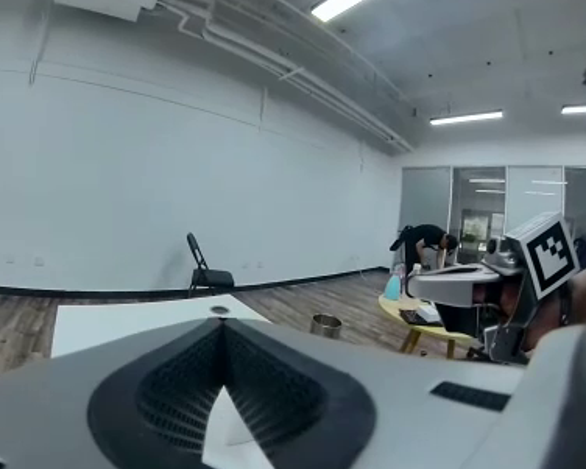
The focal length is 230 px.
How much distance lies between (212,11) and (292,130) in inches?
73.00

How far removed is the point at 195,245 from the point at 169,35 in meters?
2.367

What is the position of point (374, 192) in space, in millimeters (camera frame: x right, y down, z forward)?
(1723, -840, 4978)

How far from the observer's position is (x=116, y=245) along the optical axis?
1.844 metres

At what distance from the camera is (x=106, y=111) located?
1.541 meters

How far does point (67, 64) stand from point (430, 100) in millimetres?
6180

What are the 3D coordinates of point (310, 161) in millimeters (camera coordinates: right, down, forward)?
(297, -1092, 3511)

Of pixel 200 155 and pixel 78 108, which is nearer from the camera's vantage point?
pixel 78 108

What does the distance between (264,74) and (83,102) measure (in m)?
2.282

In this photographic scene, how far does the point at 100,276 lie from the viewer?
1779 millimetres

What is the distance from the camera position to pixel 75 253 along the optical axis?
157.7cm

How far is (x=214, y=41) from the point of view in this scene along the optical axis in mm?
1767

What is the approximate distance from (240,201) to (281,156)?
88.8 centimetres

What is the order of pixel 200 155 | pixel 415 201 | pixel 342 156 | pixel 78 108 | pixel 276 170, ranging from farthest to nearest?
1. pixel 415 201
2. pixel 342 156
3. pixel 276 170
4. pixel 200 155
5. pixel 78 108

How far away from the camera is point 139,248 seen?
201.4cm

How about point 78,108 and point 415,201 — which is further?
point 415,201

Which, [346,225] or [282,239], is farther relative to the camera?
[346,225]

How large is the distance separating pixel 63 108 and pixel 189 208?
1636 mm

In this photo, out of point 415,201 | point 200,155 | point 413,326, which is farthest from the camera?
point 415,201

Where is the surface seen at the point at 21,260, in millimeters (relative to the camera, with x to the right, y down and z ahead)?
(-2336, 350, 1209)

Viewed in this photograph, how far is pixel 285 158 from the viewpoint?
3.161 m

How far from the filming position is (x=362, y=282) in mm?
4320

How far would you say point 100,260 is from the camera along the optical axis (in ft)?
5.764
